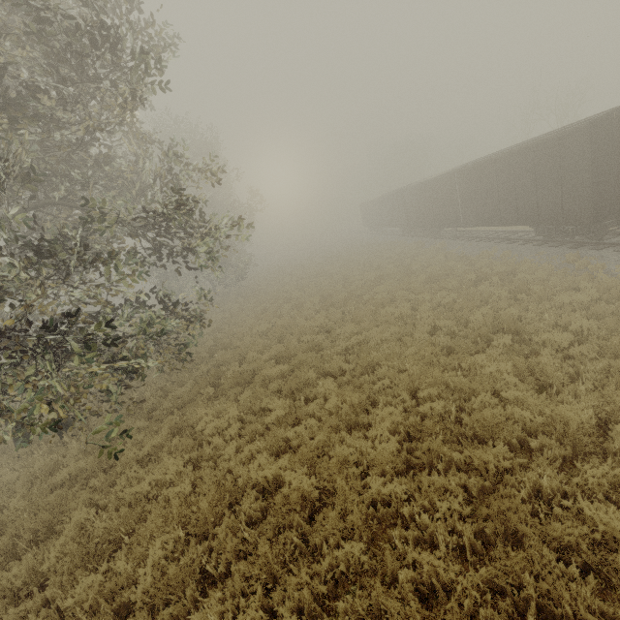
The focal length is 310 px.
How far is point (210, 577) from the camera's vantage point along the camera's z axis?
4863mm

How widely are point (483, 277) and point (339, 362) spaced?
28.4 feet

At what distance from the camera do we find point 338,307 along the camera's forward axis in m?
15.8

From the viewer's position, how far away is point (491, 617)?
3.47 metres

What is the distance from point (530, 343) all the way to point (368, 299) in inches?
297

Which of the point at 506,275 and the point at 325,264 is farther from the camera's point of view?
the point at 325,264

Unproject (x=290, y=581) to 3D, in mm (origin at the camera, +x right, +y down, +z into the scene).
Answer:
(-259, 3544, 4043)

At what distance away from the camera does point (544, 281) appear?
11.2m

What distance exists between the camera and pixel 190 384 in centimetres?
1181

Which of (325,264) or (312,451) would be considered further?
(325,264)

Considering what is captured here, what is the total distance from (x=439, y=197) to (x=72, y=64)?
22.3 metres

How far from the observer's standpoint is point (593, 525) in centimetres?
380

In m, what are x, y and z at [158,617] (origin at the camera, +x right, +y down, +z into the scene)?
(-2.08, 4.22, 4.26)

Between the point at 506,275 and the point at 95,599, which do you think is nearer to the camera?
the point at 95,599

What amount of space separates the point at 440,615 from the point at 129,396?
1112cm

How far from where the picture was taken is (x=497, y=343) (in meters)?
8.43

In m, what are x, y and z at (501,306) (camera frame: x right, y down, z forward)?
(6.73, -0.12, 10.90)

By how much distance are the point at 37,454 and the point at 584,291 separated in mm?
17647

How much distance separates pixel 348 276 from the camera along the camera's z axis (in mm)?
22562

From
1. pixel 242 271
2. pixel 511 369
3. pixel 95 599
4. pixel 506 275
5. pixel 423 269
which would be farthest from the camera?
pixel 242 271

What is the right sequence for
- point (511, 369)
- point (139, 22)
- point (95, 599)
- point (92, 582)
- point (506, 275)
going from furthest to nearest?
point (506, 275)
point (139, 22)
point (511, 369)
point (92, 582)
point (95, 599)

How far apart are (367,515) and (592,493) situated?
3.19m

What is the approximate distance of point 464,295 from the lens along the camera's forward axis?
12406 mm
